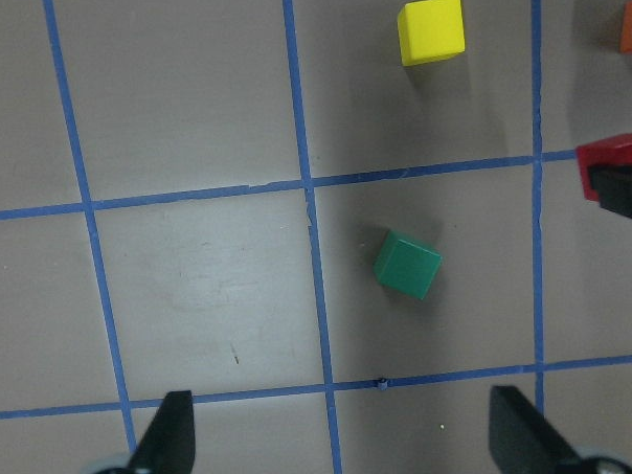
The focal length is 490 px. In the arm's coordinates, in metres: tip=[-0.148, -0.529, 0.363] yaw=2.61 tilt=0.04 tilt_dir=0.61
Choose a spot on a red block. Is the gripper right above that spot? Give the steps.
Red block: at (612, 152)
Going straight down, the gripper lands at: (319, 228)
Offset right in the image ≈ 0.217 m
Offset up in the image ≈ 0.077 m
Image right, in the arm's axes = (cos(yaw), sin(yaw)) = (cos(2.61), sin(2.61)) = (-0.862, 0.507)
Image up, in the arm's axes = (-sin(yaw), cos(yaw)) = (-0.507, -0.862)
Move = offset right · image right + offset up · image up = 0.217 · (-0.862, 0.507) + 0.077 · (-0.507, -0.862) = (-0.226, 0.044) m
Target = tip + move = (-0.148, -0.529) + (-0.226, 0.044) = (-0.374, -0.485) m
Length of the move = √((-0.226)² + 0.044²) = 0.230 m
Lined up (within 0.02 m)? 0.230 ≥ 0.02, so no
